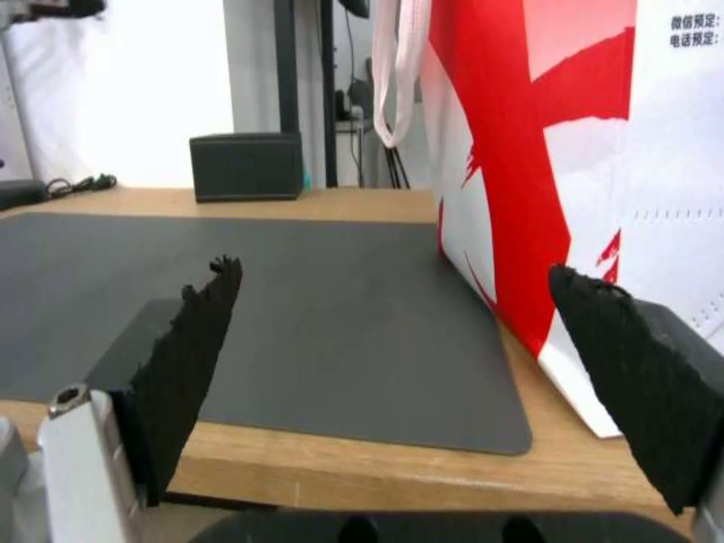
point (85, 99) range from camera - 868 millimetres
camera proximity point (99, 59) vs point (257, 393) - point (257, 393)
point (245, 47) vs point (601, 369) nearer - point (601, 369)
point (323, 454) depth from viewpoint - 207 millimetres
